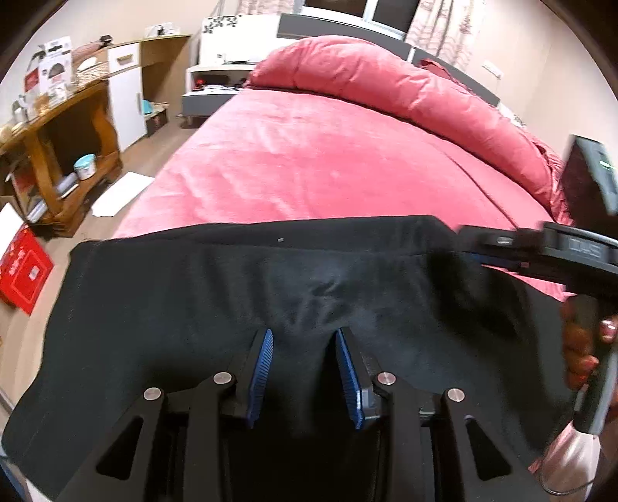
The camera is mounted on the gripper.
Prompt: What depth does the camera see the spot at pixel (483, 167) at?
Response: 0.496 m

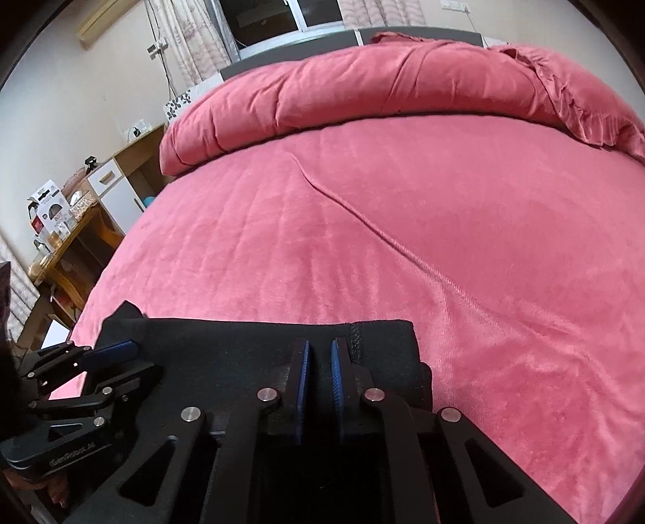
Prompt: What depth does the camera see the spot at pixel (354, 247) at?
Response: 0.204 m

